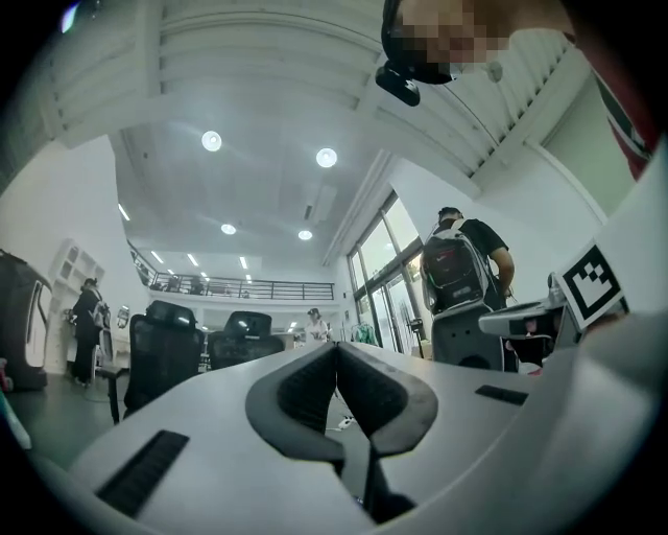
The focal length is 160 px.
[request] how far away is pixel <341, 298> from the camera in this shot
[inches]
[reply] 240.1 inches
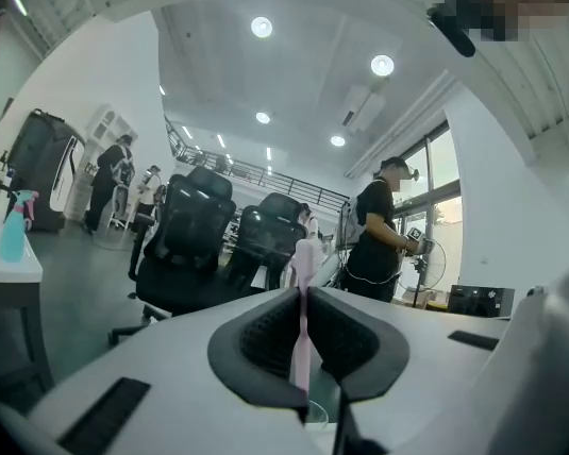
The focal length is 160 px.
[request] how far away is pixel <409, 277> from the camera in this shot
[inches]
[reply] 112.8 inches
